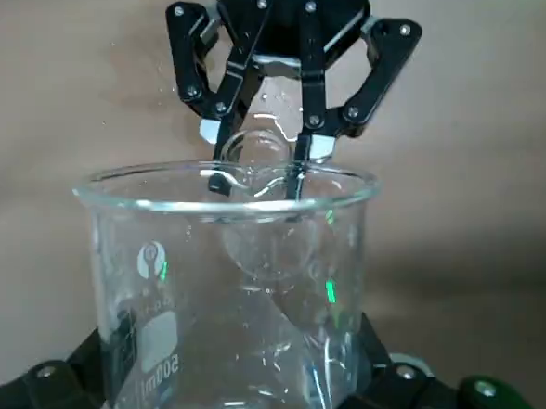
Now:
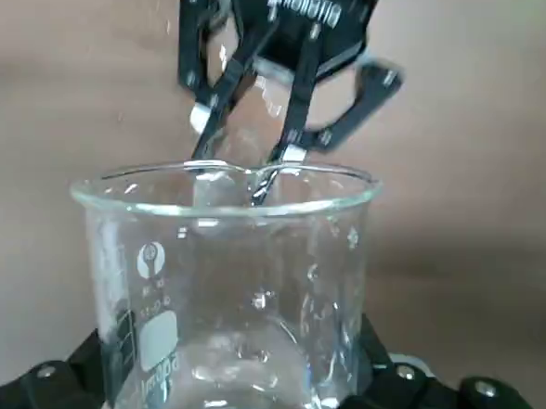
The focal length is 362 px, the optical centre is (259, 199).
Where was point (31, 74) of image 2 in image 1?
[51, 155]
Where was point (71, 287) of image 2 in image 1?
hidden
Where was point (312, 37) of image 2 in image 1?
[308, 9]
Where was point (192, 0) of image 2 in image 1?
[178, 14]
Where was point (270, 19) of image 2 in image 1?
[260, 7]
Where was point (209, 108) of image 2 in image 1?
[218, 117]
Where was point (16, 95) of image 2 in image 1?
[39, 177]
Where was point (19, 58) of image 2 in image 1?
[38, 144]
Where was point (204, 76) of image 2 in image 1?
[206, 88]
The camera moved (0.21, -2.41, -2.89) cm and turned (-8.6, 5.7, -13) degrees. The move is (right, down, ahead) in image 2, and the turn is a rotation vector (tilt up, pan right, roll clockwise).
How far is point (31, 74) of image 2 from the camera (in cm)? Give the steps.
Match in image 1: (51, 155)
Lens distortion: small
Without the rotation = (51, 155) rotated by (8.6, -5.7, 13) degrees = (14, 38)
Parallax in y = 38 - 74 = -36 px
Pixels from centre = 38 - 199 = -161 px
Depth = (focal length * move down - pixels from centre * move ahead) / parallax = (362 * (-2.41) - (-161) * (-2.89)) / (-36) = (-872.42 - 465.29) / (-36) = -1337.71 / (-36) = 37.2 cm
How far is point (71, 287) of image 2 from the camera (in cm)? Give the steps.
Match in image 1: hidden, so can't triangulate
Depth: about 34.1 cm
